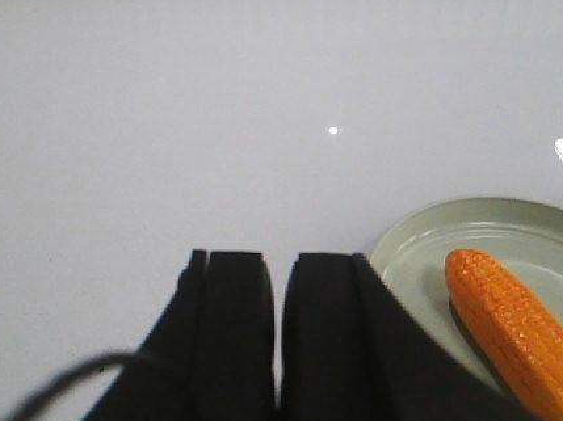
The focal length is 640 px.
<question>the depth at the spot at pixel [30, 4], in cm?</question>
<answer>77.3 centimeters</answer>
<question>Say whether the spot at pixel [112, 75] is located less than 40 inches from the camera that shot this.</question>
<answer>yes</answer>
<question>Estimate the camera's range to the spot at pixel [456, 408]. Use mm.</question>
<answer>72 millimeters</answer>
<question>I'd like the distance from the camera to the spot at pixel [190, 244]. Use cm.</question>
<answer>47.8 centimeters</answer>
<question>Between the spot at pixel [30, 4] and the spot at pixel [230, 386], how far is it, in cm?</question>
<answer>80.2 centimeters</answer>
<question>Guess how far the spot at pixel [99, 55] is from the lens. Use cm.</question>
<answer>68.3 centimeters</answer>
